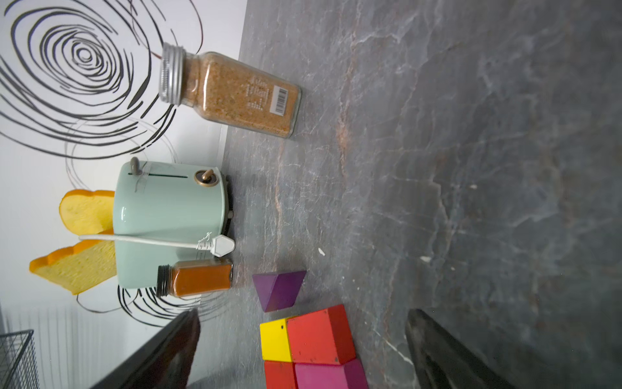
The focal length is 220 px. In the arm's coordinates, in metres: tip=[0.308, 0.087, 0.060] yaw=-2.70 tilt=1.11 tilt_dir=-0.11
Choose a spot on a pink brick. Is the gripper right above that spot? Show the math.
Pink brick: at (314, 376)
Going straight down, the gripper lands at: (388, 292)
Offset right in the picture ≈ -0.044 m
Offset up in the picture ≈ -0.064 m
Picture right, in the arm's axes = (cos(yaw), sin(yaw)) = (cos(-2.70), sin(-2.70)) = (-0.904, -0.427)
Picture up, in the arm's axes = (-sin(yaw), cos(yaw)) = (0.427, -0.904)
Move = offset right × picture right + offset up × picture up = -0.044 × (-0.904, -0.427) + (-0.064) × (0.427, -0.904) = (0.012, 0.077) m
Goal = tip + move = (0.308, 0.087) + (0.012, 0.077) = (0.320, 0.164) m
Distance to move = √(0.012² + 0.077²) = 0.078 m
Lined up (within 0.02 m)? 0.078 ≥ 0.02, so no
